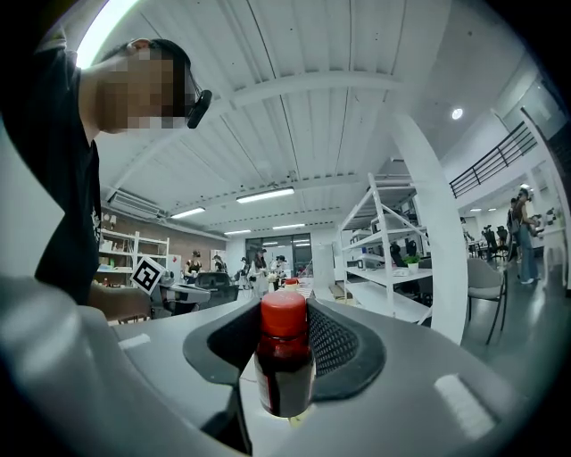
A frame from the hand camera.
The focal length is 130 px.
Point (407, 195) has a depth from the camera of one hundred twenty-one centimetres.
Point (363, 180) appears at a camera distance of two hundred forty-three centimetres.
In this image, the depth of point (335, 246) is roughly five hundred sixty-four centimetres.
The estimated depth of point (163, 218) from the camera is three hundred forty-five centimetres.
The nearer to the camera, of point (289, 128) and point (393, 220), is point (393, 220).
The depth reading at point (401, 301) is one hundred twenty-six centimetres.
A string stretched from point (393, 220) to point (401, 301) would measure one hundred five centimetres.
